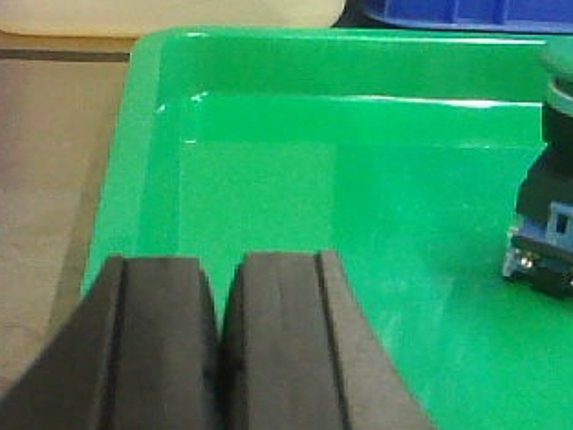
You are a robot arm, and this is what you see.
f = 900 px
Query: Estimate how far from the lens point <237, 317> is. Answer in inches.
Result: 3.8 in
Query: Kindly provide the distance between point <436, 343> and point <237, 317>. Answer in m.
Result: 0.181 m
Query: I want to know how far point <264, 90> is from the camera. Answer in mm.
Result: 421 mm
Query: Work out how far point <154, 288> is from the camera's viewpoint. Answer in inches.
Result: 4.0 in
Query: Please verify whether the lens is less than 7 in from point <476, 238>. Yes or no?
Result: no
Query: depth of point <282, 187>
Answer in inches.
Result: 13.7 in
